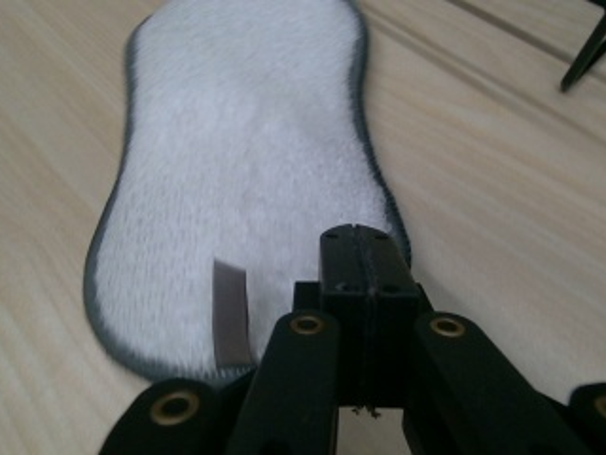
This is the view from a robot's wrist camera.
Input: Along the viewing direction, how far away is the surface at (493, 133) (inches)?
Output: Around 5.9 inches
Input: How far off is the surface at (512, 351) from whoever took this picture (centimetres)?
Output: Around 11.6 centimetres
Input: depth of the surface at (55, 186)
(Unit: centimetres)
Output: Around 15.5 centimetres
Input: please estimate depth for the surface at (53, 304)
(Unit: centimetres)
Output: Around 13.3 centimetres
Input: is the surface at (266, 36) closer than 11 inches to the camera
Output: Yes
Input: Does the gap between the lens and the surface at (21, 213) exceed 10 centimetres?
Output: Yes
